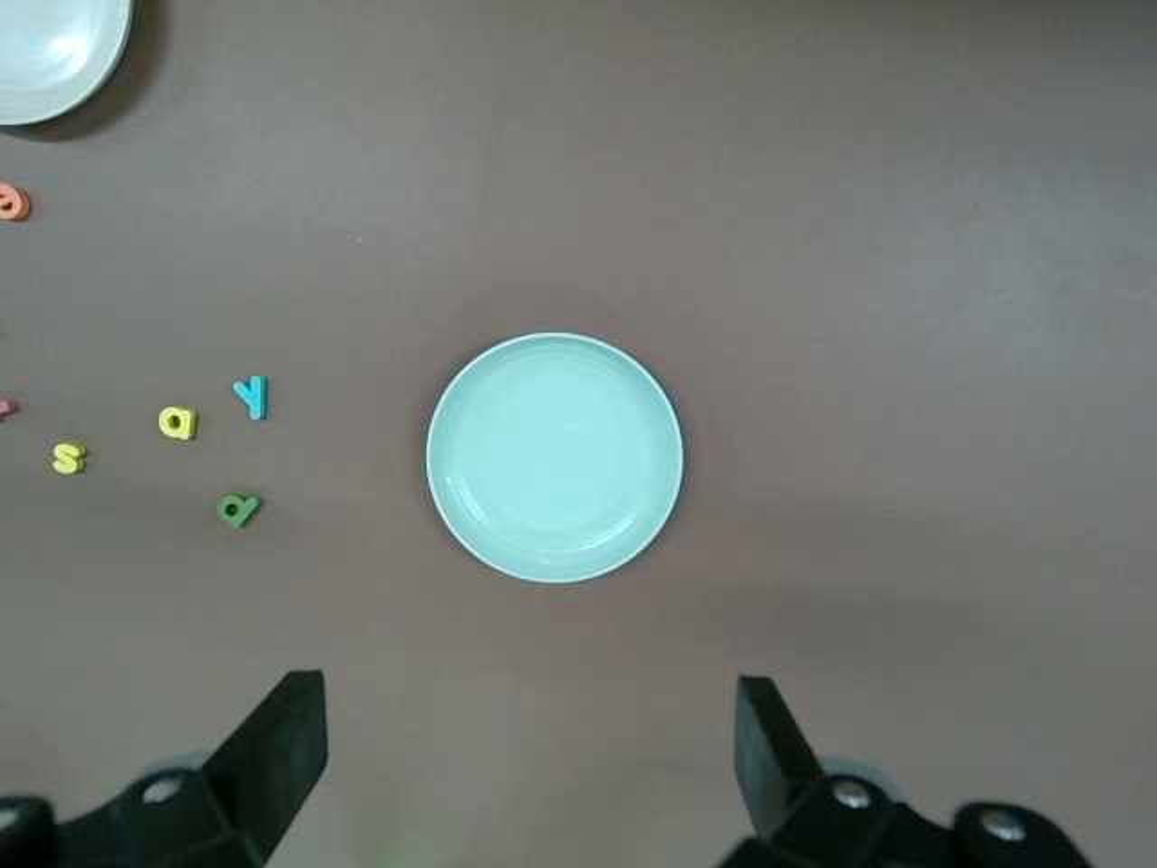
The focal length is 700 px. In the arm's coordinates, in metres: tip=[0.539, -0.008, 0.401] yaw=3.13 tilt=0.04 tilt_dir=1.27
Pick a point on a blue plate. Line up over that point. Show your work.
Blue plate: pixel (555, 443)
Spot straight below the gripper: (570, 433)
Error right in the image ≈ -0.012 m
Error up in the image ≈ -0.008 m
Image right, in the arm's axes = (cos(yaw), sin(yaw)) = (cos(3.13), sin(3.13)) = (-1.000, 0.012)
Image up, in the arm's axes = (-sin(yaw), cos(yaw)) = (-0.012, -1.000)
Move = error right * image right + error up * image up = -0.012 * (-1.000, 0.012) + (-0.008) * (-0.012, -1.000) = (0.012, 0.008) m
New position = tip + move = (0.539, -0.008) + (0.012, 0.008) = (0.551, 0.000) m
Distance to move = sqrt(0.012^2 + 0.008^2) = 0.014 m
Already lined up (within 0.02 m)? 0.014 < 0.02, so yes
